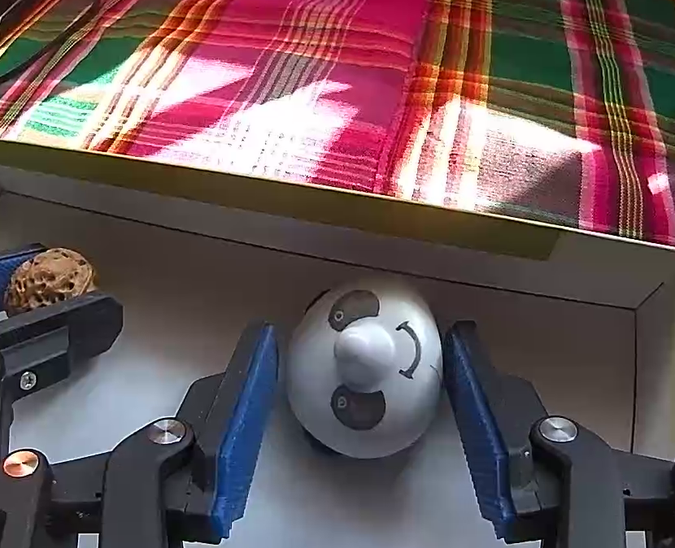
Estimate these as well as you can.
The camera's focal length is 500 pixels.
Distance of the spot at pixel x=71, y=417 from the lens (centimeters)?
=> 13 centimeters or so.
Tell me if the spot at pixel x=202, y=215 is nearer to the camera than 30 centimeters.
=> yep
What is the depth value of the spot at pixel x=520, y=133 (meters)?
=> Roughly 0.17 meters.
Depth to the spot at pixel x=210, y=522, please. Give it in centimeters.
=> The depth is 7 centimeters.
